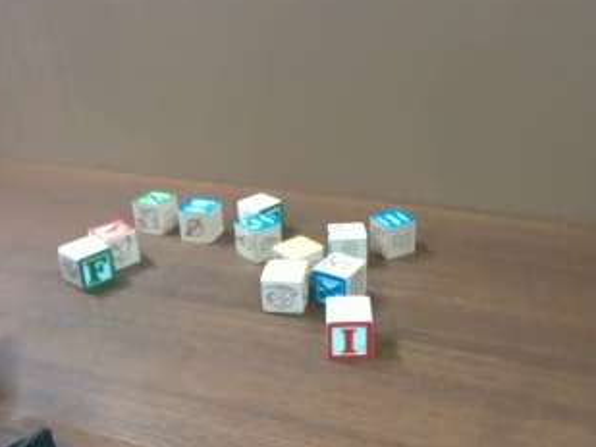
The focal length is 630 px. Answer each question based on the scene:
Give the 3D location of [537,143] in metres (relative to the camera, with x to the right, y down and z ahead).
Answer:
(0.224, -0.075, 0.567)

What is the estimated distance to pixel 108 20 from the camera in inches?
26.99

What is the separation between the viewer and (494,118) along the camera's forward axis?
573mm

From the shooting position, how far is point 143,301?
490mm

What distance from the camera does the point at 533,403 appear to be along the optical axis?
14.11 inches

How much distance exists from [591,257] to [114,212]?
1.503 ft

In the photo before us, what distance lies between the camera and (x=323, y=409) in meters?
0.37

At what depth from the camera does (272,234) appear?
1.759ft

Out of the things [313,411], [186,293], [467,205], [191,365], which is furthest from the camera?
[467,205]

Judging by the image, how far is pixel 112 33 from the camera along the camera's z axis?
0.69 meters

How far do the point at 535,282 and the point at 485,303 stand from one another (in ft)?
0.19

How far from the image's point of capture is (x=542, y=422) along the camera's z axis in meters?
0.34

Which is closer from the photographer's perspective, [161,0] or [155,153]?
[161,0]

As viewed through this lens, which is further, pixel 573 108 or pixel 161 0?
pixel 161 0

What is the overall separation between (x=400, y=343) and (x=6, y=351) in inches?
10.51

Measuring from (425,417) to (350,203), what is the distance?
32.3 centimetres

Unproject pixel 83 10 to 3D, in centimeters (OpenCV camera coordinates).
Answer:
(-22.5, -22.6, 69.3)

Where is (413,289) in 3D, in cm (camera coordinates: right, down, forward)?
(9.2, 5.2, 48.6)

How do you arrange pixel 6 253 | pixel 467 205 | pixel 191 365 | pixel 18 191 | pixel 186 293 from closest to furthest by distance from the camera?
pixel 191 365
pixel 186 293
pixel 6 253
pixel 467 205
pixel 18 191

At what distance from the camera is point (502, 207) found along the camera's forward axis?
606mm

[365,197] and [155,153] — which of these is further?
[155,153]

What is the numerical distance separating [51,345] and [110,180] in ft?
1.08

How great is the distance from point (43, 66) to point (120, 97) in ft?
0.33
